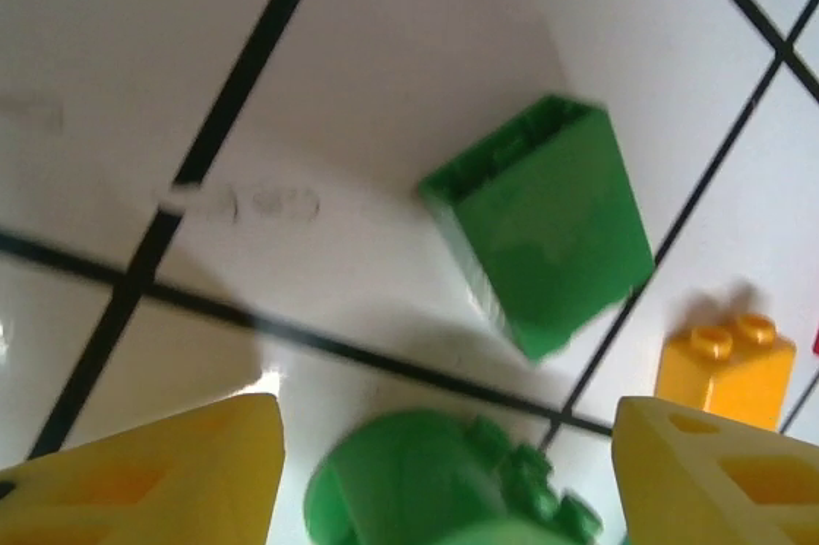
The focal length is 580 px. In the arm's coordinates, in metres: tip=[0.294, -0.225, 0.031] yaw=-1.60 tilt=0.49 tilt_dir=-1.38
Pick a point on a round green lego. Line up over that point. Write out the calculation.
Round green lego: at (442, 501)
Where the gripper would land: (394, 354)
Offset right in the image ≈ -0.002 m
Offset up in the image ≈ -0.015 m
Image right, in the arm's axes = (cos(yaw), sin(yaw)) = (cos(-1.60), sin(-1.60)) = (-0.029, -1.000)
Image up, in the arm's axes = (-sin(yaw), cos(yaw)) = (1.000, -0.029)
Move = offset right × image right + offset up × image up = -0.002 × (-0.029, -1.000) + (-0.015) × (1.000, -0.029) = (-0.015, 0.002) m
New position = tip + move = (0.294, -0.225) + (-0.015, 0.002) = (0.279, -0.223) m
Distance to move = √((-0.015)² + 0.002²) = 0.015 m
Lined up before the move (within 0.02 m)? 0.015 < 0.02, so yes
